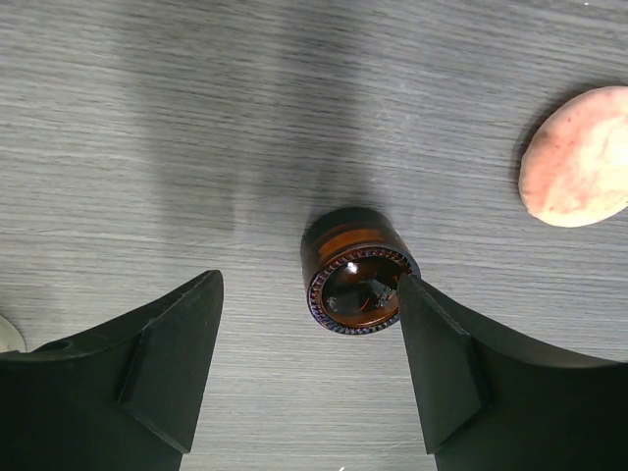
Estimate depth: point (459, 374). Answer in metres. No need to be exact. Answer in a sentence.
In this image, the depth of point (459, 374) is roughly 0.09 m.
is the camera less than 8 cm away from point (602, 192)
no
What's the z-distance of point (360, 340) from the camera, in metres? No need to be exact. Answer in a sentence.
Looking through the camera, point (360, 340) is about 0.21 m away.
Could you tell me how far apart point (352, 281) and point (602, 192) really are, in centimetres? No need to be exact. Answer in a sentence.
The direct distance between point (352, 281) and point (602, 192) works out to 11 cm.
